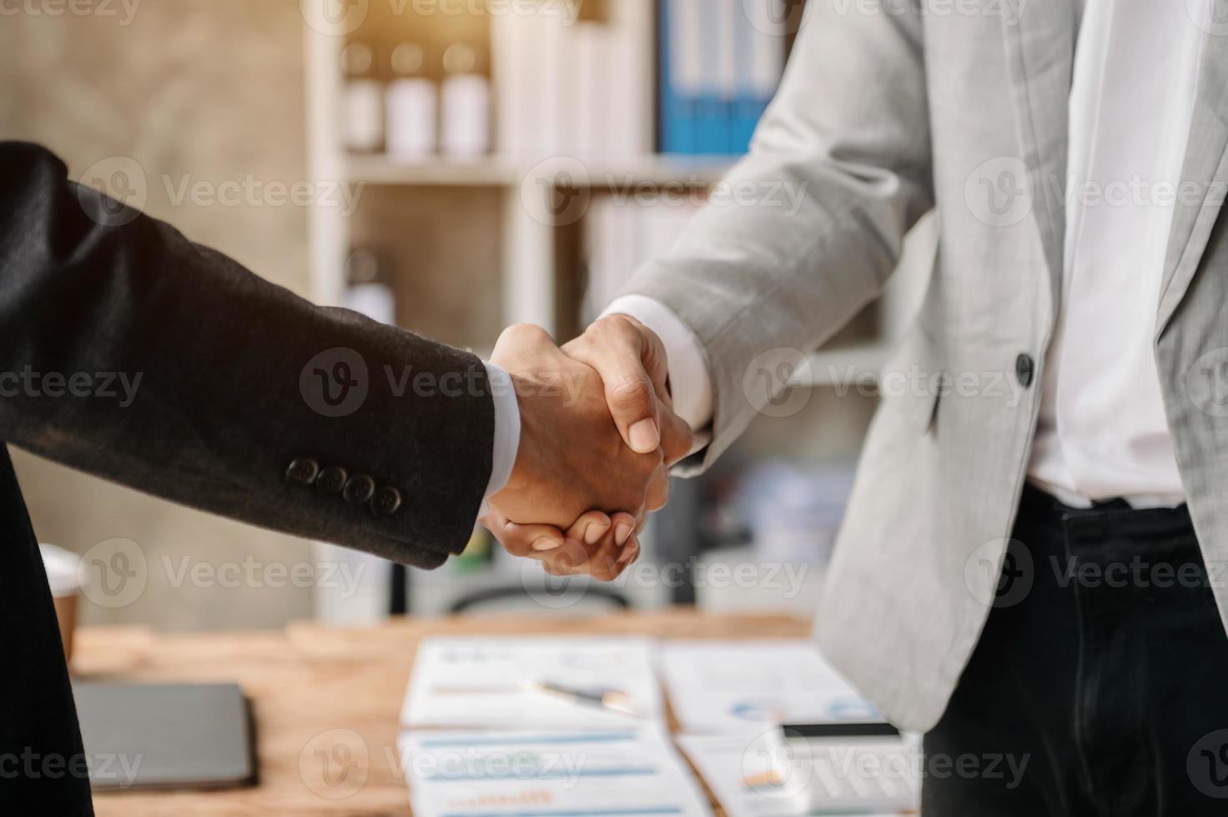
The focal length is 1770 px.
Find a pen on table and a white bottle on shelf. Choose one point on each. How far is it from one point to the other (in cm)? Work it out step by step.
Pen on table: pixel (588, 697), depth ≈ 152.2 cm
White bottle on shelf: pixel (411, 107), depth ≈ 243.8 cm
Gap across the image ≈ 71.0 cm
Depth gap = 243.8 − 152.2 = 91.6 cm
Distance = √(gap across the image² + depth gap²) = √(71.0² + 91.6²) = 115.9 cm
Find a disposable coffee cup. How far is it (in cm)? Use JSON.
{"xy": [62, 590], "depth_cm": 146.7}
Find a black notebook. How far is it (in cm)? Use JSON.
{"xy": [166, 735], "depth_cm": 136.0}
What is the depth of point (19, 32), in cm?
257.4
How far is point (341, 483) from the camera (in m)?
1.101
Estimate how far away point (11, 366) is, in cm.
100.5
